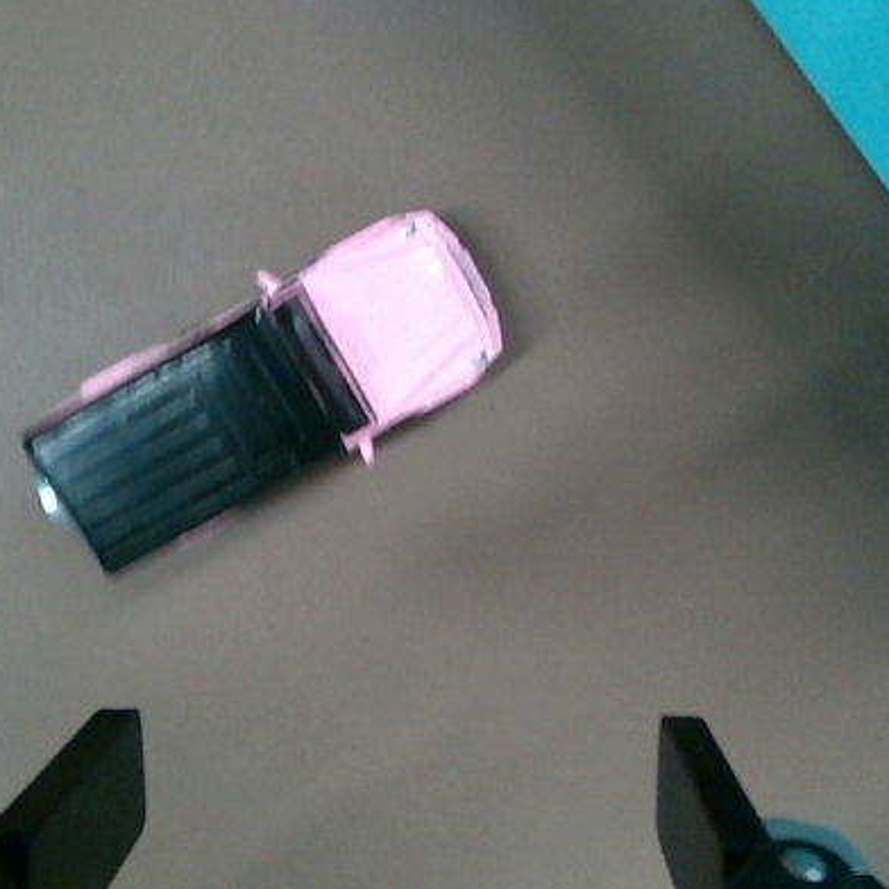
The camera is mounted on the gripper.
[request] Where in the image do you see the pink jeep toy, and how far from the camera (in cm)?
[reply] <273, 395>, 22.9 centimetres
